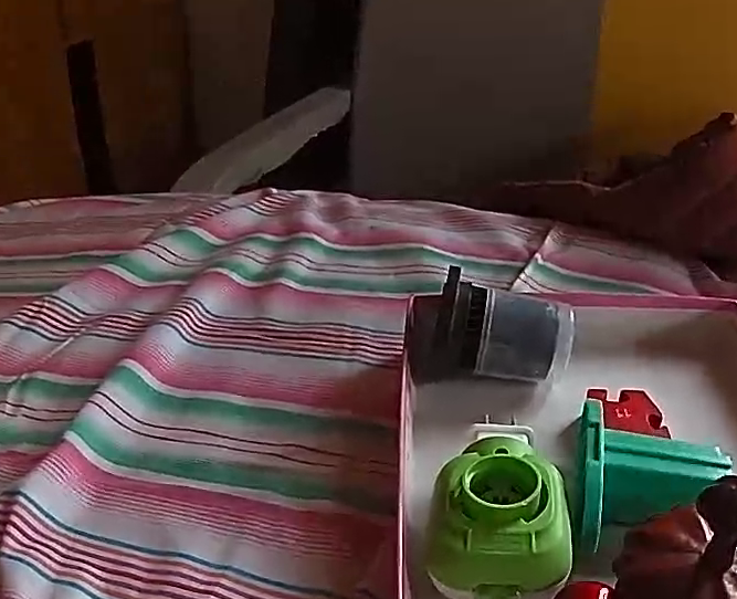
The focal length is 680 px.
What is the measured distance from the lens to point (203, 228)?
0.550m

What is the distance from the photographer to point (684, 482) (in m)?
0.232

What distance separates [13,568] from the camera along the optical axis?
0.840ft

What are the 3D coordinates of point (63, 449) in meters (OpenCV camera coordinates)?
(-0.159, 0.066, 0.319)

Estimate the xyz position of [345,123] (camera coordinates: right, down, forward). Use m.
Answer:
(-0.047, -0.298, 1.120)

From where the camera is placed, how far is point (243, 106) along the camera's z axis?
4.800ft

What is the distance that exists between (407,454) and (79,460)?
17.6cm

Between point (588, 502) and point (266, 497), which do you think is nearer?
point (588, 502)

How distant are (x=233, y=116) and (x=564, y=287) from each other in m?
1.206

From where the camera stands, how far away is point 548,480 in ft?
0.756

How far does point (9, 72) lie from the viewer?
38.41 inches

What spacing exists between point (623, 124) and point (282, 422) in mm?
815

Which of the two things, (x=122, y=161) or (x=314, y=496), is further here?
(x=122, y=161)

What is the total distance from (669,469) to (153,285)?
0.382 m

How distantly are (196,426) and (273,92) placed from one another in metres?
0.987

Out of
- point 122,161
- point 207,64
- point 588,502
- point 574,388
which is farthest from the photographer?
point 207,64

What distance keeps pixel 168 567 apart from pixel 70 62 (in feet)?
3.653

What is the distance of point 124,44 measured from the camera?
123.9cm

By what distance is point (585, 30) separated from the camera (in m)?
0.938

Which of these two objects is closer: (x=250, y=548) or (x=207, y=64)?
(x=250, y=548)

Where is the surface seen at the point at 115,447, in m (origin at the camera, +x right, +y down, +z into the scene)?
(-0.135, 0.069, 0.336)

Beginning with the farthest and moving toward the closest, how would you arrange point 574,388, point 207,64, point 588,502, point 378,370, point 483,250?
point 207,64
point 483,250
point 378,370
point 574,388
point 588,502

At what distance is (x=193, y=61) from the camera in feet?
4.771
